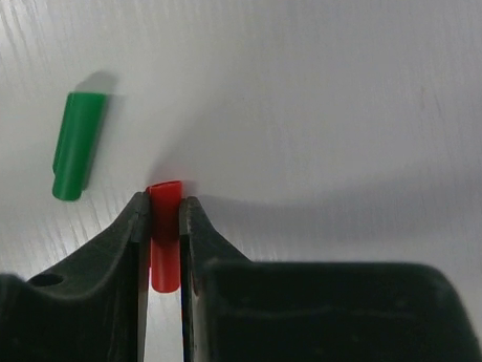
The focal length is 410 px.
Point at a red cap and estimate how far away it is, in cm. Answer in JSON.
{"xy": [163, 193], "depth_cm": 14.6}
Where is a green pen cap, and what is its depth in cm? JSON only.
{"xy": [85, 106], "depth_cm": 14.1}
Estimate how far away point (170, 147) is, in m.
0.148
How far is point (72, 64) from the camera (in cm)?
14.6
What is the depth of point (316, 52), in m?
0.133
